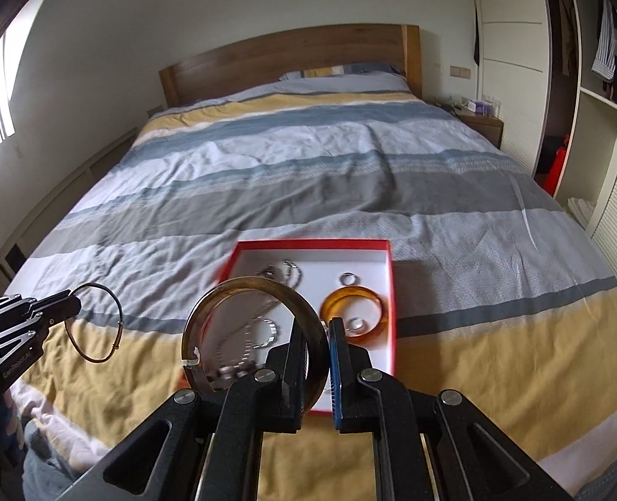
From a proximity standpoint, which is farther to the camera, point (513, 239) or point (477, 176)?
point (477, 176)

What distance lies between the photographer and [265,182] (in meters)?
0.55

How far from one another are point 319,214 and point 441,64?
179.4 centimetres

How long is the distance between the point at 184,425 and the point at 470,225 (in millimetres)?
421

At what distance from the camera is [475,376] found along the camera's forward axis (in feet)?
0.65

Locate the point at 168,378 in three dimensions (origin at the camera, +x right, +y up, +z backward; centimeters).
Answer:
(-16.8, -15.0, -24.8)

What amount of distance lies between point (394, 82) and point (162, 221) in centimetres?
139.5

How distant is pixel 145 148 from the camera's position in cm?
113.0

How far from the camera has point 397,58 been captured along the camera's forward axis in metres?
1.30

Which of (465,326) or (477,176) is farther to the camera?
(477,176)

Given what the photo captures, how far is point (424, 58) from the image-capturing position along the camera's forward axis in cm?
130.3

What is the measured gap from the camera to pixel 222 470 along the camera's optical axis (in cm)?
3.9

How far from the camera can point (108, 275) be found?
0.40 metres

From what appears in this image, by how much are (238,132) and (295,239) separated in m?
0.80

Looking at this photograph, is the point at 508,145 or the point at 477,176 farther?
the point at 508,145

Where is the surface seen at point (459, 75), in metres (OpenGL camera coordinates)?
(1.078, 1.292, -1.331)

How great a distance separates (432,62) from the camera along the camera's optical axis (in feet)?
4.30

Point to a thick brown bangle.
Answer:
[245,285]
